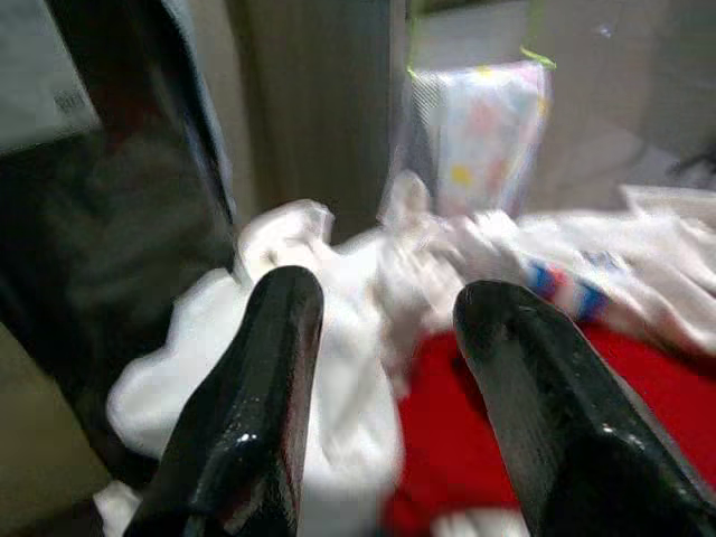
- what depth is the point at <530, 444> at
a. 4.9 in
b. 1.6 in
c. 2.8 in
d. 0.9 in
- c. 2.8 in
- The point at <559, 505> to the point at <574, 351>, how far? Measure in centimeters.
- 2.2 cm.
